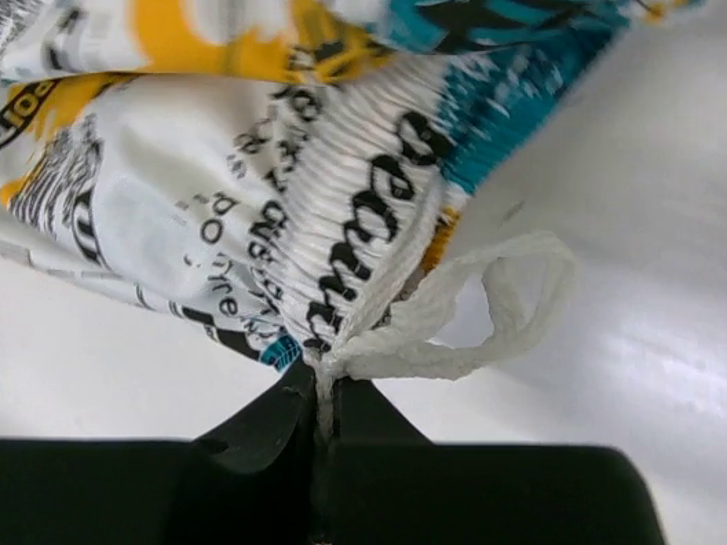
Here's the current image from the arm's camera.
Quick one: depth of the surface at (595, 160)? 15.6cm
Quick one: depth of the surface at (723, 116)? 14.0cm
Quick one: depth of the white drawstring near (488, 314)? 18.7cm
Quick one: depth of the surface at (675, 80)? 14.1cm
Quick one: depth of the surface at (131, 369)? 28.4cm
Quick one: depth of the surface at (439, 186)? 13.4cm
